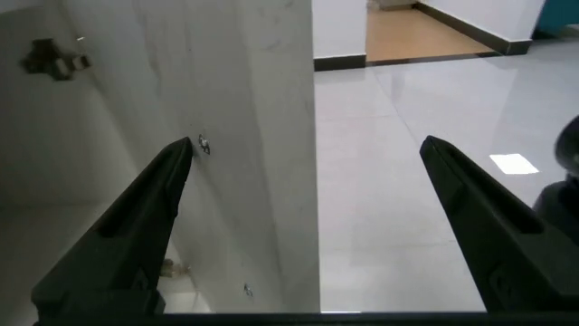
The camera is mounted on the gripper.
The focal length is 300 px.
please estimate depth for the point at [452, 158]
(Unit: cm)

11.0 cm

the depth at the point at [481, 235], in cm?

8.8 cm

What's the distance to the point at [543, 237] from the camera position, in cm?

7.7 cm

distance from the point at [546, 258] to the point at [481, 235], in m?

0.017 m

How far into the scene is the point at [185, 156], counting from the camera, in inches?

4.7 in

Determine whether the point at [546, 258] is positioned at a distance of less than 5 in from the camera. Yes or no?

Yes

